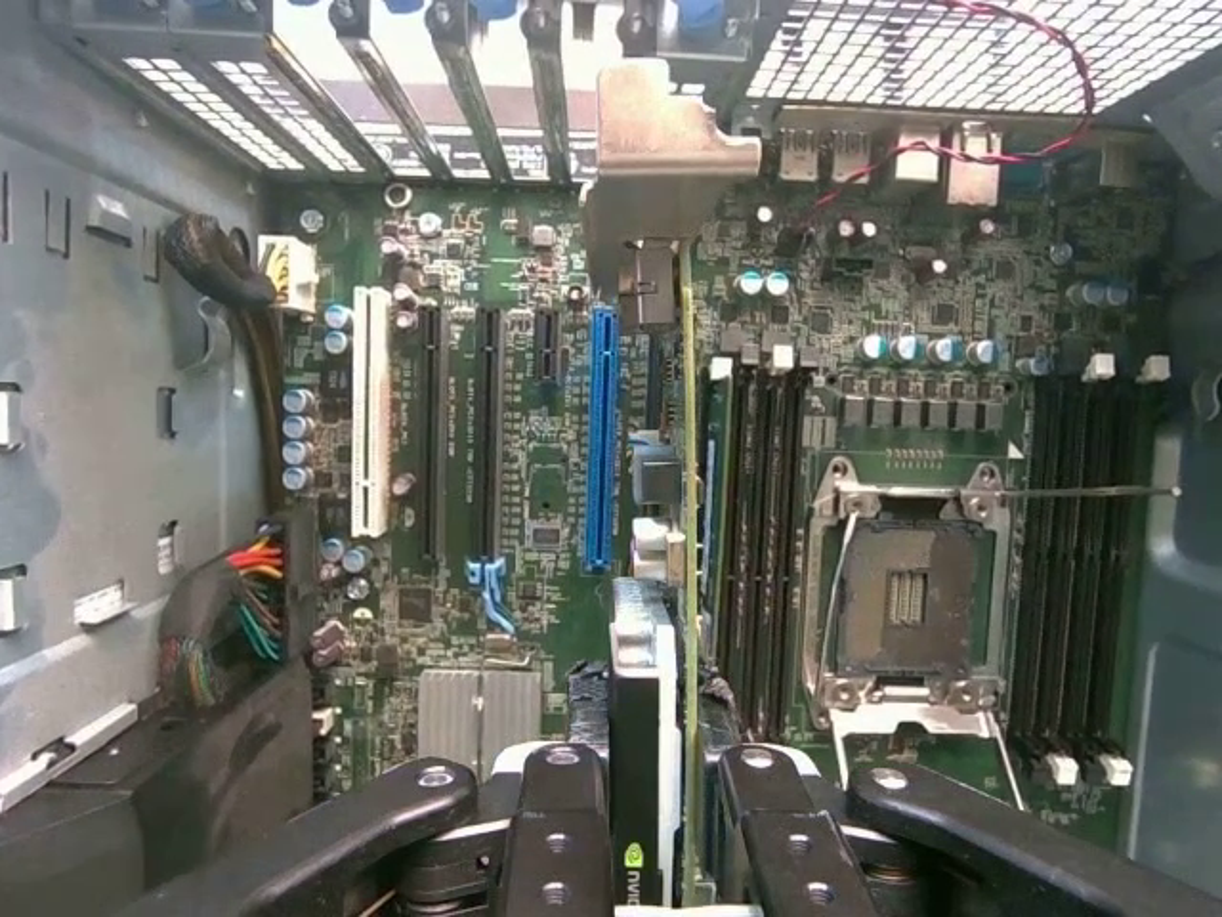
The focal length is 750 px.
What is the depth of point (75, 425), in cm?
17.4
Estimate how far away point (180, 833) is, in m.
0.177
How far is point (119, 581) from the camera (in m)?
0.193
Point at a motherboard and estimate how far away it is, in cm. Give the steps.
Location: (919, 362)
Opposite edges: (284, 468), (1144, 504)
Size in pixels = sqrt((1144 - 284)^2 + (504 - 468)^2) = 861 px
Actual size: about 31.9 cm
Distance = focal length * actual size / size in pixels = 750 * 31.9 / 861 = 27.8 cm
